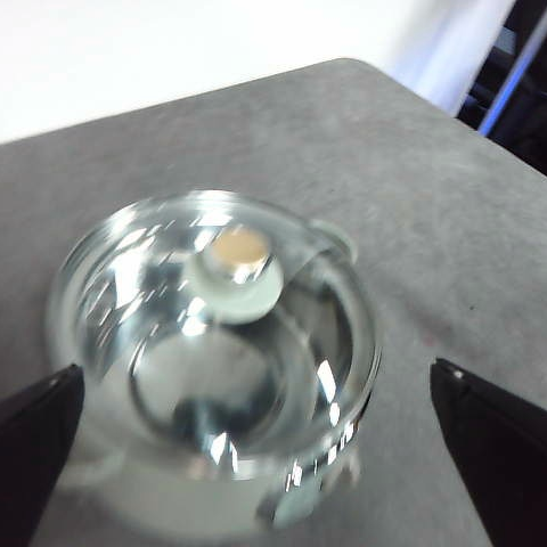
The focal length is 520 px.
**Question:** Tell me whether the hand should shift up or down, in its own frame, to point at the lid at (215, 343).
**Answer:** Down.

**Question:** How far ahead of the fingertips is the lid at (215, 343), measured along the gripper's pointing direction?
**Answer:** Approx. 342mm.

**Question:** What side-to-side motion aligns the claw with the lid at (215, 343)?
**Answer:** Left: 42mm.

